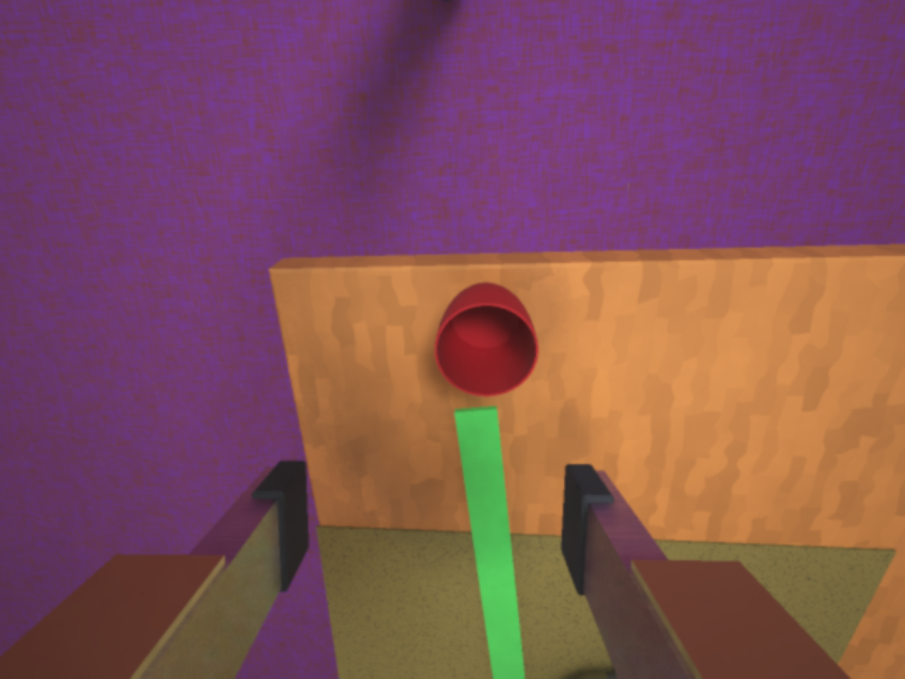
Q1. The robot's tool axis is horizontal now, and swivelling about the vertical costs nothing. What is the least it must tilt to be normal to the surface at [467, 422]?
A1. Roughly 90°.

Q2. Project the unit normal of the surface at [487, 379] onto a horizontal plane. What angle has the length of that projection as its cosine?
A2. Roughly 3°.

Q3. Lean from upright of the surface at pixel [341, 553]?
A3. Roughly 90°.

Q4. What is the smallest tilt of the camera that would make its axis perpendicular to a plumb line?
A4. Roughly 65°.

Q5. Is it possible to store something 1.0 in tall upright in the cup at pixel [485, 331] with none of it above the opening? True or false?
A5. True.

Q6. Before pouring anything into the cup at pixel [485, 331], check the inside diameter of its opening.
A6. Roughly 1.9 in.

